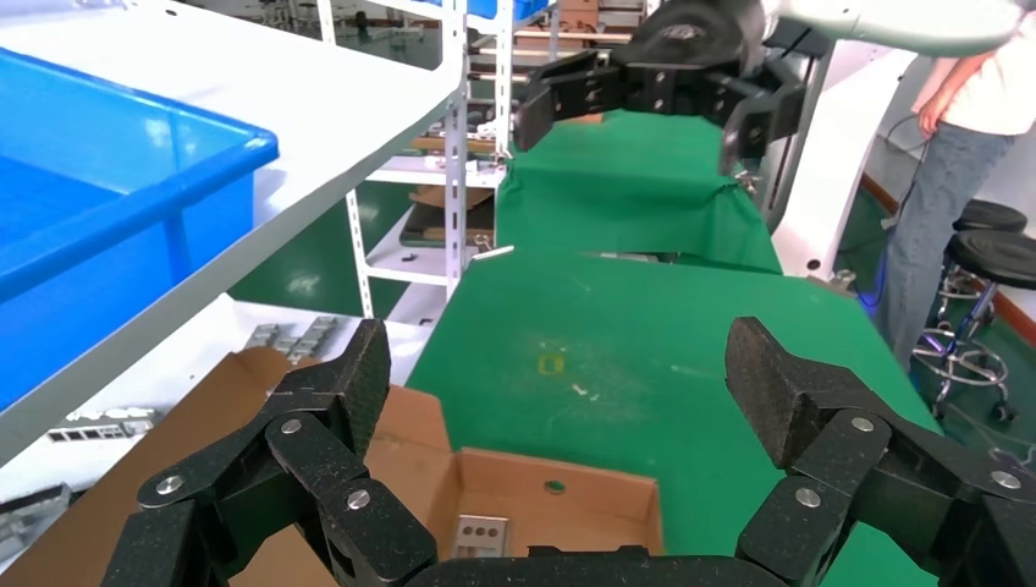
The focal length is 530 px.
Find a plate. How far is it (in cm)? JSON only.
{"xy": [478, 536], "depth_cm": 44.7}
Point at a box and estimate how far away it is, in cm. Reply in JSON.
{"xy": [550, 502], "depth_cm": 47.7}
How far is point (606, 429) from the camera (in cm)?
56.0
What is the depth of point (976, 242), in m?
1.617
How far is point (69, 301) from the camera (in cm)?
21.3
